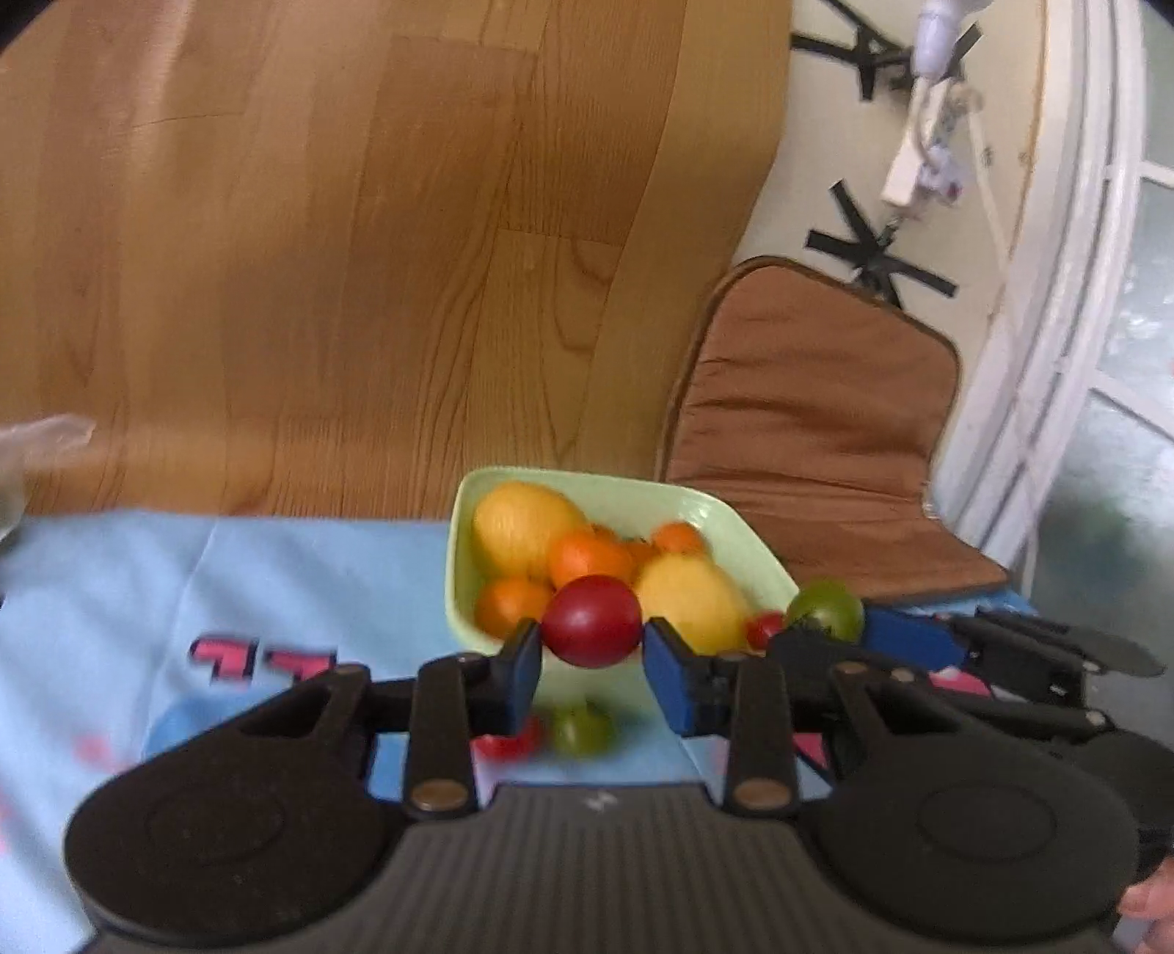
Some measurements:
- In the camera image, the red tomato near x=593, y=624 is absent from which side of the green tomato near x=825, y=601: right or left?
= right
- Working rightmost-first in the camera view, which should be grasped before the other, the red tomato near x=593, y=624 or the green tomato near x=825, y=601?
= the green tomato
